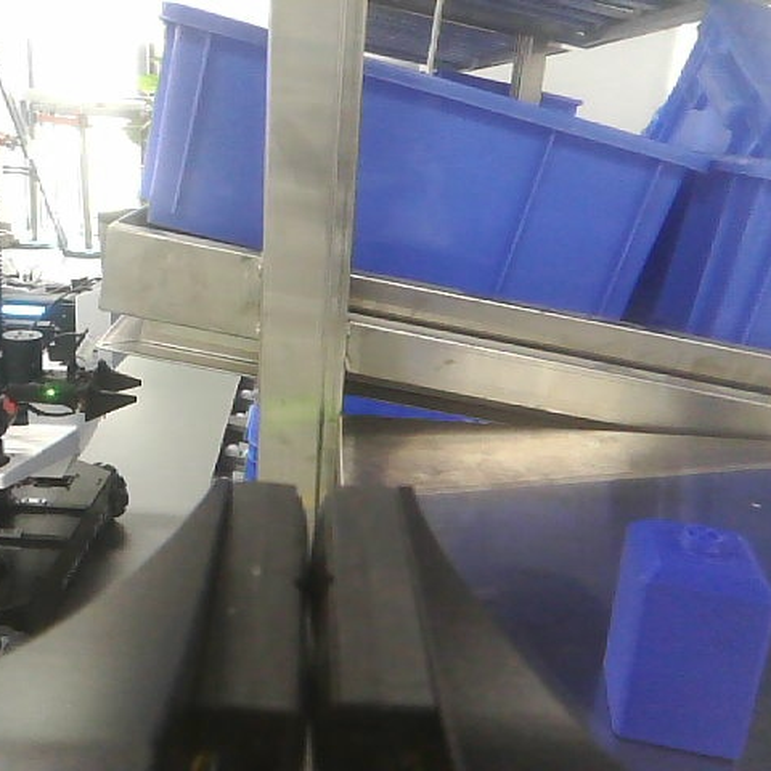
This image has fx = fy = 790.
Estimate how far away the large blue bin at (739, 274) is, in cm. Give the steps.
Physical size ≈ 14.4 cm
Endpoints: (727, 339), (761, 159)
Size in pixels = √((761 - 727)² + (339 - 159)²) = 183 px
Distance from the camera = focal length · physical size / size in pixels = 790 · 14.4 / 183 = 62.2 cm
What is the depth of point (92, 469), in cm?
171.4
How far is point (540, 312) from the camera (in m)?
0.62
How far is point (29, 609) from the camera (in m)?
1.29
